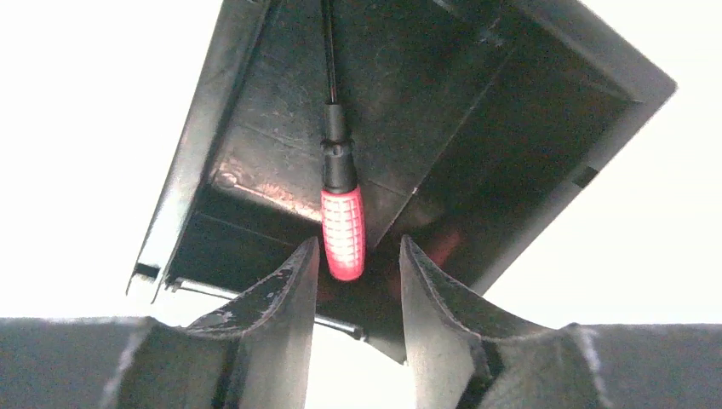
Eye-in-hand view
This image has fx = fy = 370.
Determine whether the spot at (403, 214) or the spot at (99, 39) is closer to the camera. The spot at (99, 39)
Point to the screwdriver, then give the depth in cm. (342, 227), 18.3 cm
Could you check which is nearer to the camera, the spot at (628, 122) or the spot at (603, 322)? The spot at (628, 122)
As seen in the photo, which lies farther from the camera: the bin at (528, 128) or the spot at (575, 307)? The spot at (575, 307)
